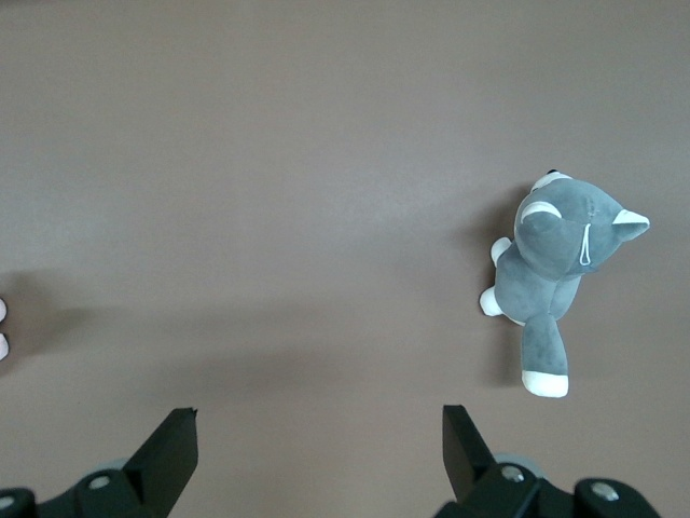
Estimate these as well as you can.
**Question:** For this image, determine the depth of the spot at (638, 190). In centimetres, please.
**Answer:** 60.3 centimetres

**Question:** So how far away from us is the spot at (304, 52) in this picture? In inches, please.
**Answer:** 22.9 inches

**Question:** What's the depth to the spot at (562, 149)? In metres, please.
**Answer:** 0.598 metres

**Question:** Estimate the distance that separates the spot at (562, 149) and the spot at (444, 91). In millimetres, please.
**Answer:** 190 millimetres

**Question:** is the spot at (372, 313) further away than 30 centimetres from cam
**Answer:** yes

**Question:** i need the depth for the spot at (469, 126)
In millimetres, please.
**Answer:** 592 millimetres

